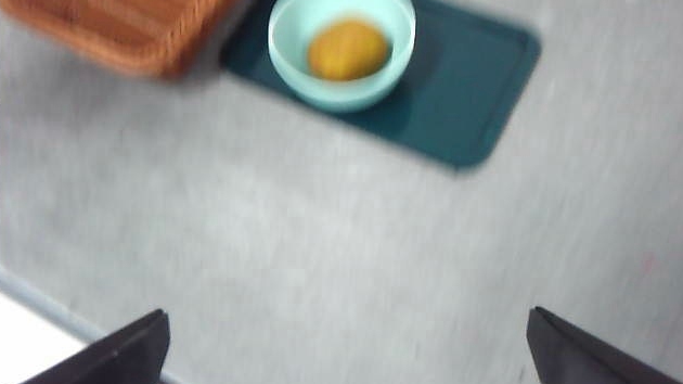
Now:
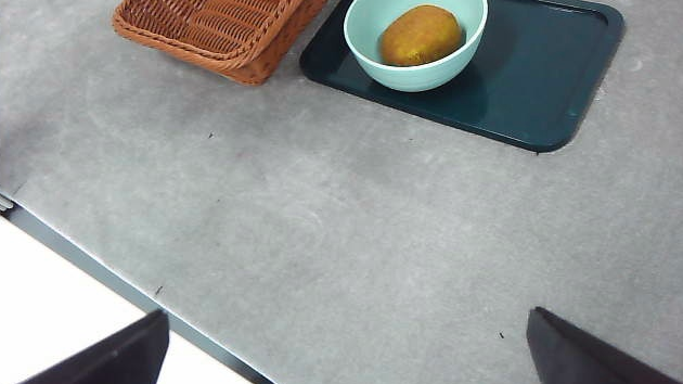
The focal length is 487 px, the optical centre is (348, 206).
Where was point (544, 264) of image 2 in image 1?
[456, 282]
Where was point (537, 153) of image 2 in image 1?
[456, 174]
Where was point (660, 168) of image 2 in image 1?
[558, 194]
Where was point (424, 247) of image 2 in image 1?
[349, 264]
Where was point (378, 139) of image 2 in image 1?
[305, 149]
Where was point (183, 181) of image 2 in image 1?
[94, 184]
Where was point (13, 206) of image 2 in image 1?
out of view
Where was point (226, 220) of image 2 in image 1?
[144, 230]
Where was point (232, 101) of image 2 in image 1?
[147, 95]
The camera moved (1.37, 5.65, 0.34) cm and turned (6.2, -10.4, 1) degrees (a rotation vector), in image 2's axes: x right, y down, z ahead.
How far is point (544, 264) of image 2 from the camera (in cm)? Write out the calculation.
In image 1: (456, 282)
Lens distortion: small
Without the rotation = (456, 282) rotated by (-6.2, 10.4, -1) degrees = (560, 341)
Parallax in y = 341 - 264 = 77 px
Pixels from centre = 341 - 206 = 135 px
Depth = (focal length * move down - pixels from centre * move ahead) / parallax = (487 * 5.65 - 135 * 0.34) / 77 = (2751.55 - 45.9) / 77 = 2705.65 / 77 = 35.1 cm
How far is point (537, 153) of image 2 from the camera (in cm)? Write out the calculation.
In image 1: (456, 174)
Lens distortion: small
Without the rotation = (456, 174) rotated by (-6.2, 10.4, -1) degrees = (553, 224)
Parallax in y = 224 - 153 = 71 px
Pixels from centre = 224 - 206 = 18 px
Depth = (focal length * move down - pixels from centre * move ahead) / parallax = (487 * 5.65 - 18 * 0.34) / 71 = (2751.55 - 6.12) / 71 = 2745.43 / 71 = 38.7 cm
